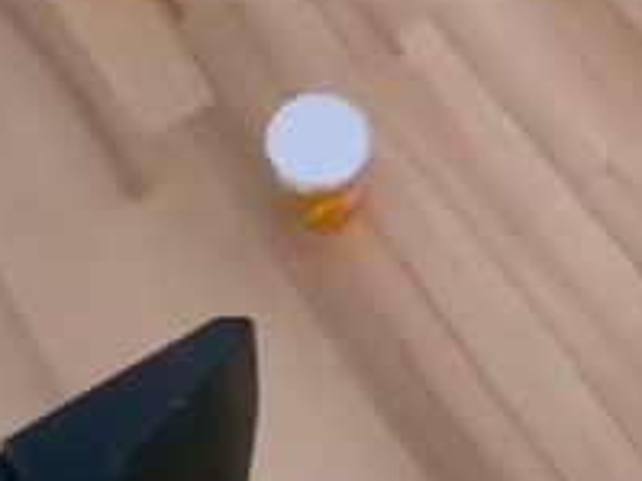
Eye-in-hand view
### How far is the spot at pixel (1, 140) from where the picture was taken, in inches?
21.5 in.

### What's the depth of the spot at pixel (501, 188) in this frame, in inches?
20.7 in.

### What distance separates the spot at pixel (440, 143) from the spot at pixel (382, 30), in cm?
7.3 cm.

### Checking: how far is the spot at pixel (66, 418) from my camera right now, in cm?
8.4 cm.

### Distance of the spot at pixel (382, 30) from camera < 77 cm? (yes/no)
Yes.

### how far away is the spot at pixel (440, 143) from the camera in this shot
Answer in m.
0.536 m.

